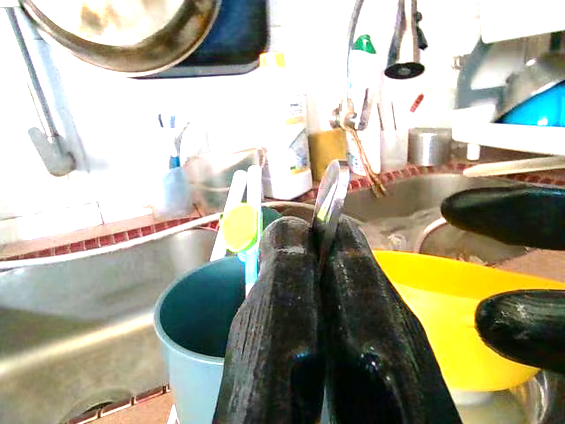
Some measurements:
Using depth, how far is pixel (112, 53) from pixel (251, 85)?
0.202 m.
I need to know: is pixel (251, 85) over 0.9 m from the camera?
No.
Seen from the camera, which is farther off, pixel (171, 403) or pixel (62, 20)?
Pixel (62, 20).
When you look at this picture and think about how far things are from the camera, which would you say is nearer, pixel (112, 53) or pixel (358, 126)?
Pixel (112, 53).
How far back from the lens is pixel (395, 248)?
0.603 m.
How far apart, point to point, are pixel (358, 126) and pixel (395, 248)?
0.226 m.
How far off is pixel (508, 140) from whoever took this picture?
0.610 m.
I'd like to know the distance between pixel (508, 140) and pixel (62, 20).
0.702 m.
